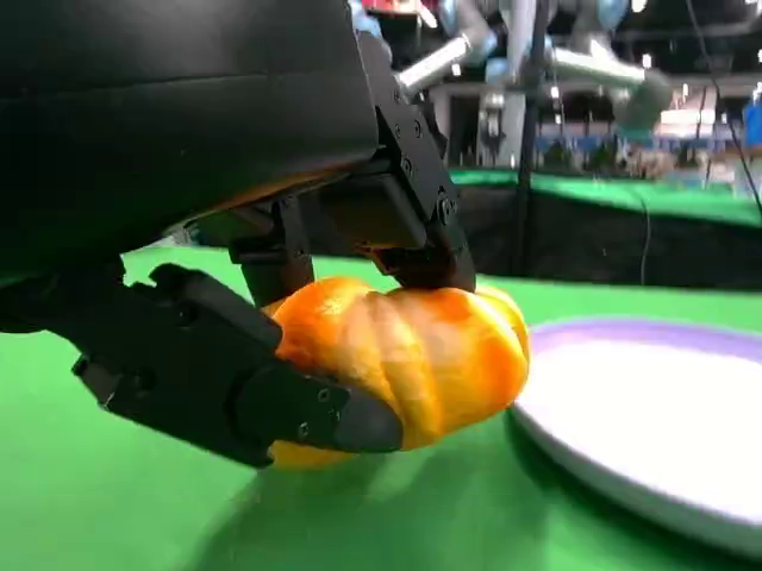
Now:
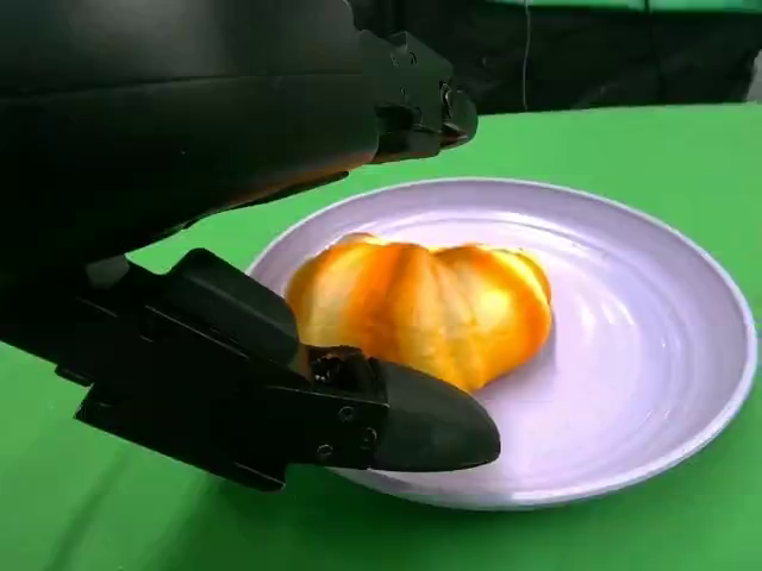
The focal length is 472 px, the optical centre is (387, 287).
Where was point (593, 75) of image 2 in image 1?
[712, 277]
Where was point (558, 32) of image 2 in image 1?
[678, 237]
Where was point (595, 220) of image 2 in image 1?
out of view
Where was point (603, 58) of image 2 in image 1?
[722, 263]
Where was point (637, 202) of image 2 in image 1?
out of view
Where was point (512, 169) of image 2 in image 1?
hidden
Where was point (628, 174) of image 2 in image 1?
out of view
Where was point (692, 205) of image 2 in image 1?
out of view
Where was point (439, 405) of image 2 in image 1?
on the gripper
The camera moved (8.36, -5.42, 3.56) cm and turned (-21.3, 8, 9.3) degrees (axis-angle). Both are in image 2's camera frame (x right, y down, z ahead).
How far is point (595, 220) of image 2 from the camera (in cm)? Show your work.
In image 1: out of view, so can't triangulate
Depth: about 23.8 cm
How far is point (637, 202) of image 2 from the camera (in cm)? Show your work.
In image 1: out of view, so can't triangulate
Depth: about 28.9 cm
